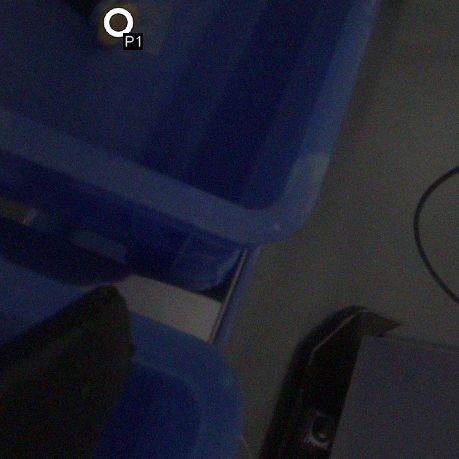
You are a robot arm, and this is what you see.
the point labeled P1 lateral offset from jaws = 12.8 centimeters left
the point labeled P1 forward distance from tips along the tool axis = 27.9 centimeters
